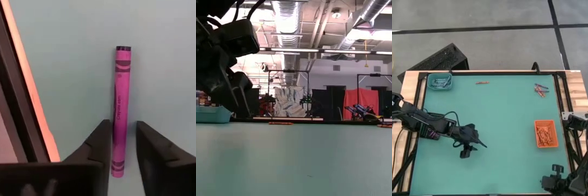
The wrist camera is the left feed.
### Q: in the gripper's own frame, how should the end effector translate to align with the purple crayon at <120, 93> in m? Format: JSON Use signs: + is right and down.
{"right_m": -0.003, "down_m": -0.025}

